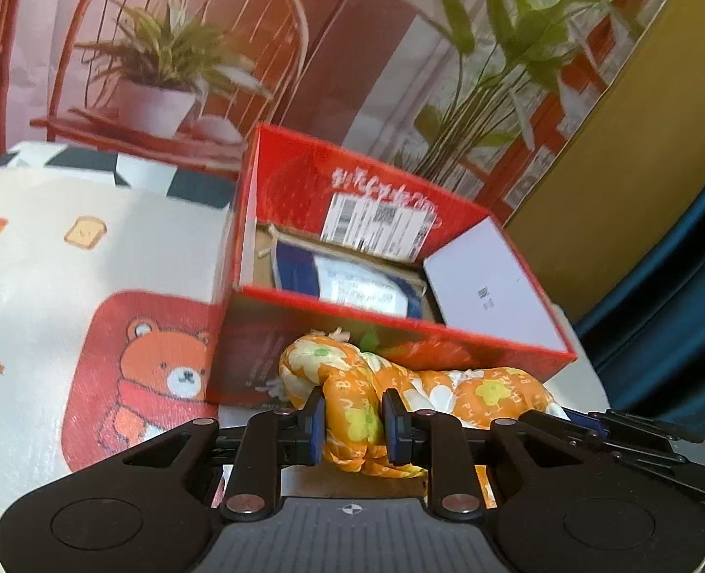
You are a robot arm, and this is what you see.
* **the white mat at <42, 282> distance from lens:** 23.7 cm
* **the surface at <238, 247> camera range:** 19.5 cm
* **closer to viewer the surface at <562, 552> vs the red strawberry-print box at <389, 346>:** the surface at <562, 552>
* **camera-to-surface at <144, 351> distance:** 25.3 cm
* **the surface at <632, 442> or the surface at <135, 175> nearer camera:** the surface at <632, 442>
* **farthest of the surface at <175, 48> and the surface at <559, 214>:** the surface at <559, 214>
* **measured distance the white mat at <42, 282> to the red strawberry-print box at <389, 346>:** 30.1 cm
